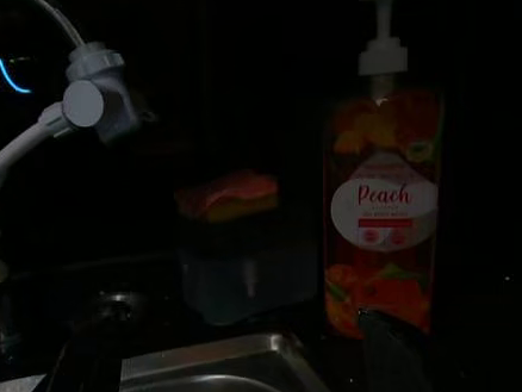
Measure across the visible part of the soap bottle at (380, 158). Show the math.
Real size ≈ 8.4 cm
Opposite edges: (324, 158), (438, 159)
Size in the image = sqrt((438 - 324)^2 + (159 - 158)^2) = 114 px
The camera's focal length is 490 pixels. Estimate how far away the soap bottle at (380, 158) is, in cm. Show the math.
Distance = focal length * real size / size in the image = 490 * 8.4 / 114 = 36.1 cm
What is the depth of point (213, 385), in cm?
45.7
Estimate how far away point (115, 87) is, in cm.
32.6
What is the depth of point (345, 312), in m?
0.421
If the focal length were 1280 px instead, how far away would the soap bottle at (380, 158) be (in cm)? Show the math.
Distance = focal length * real size / size in the image = 1280 * 8.4 / 114 = 94.3 cm
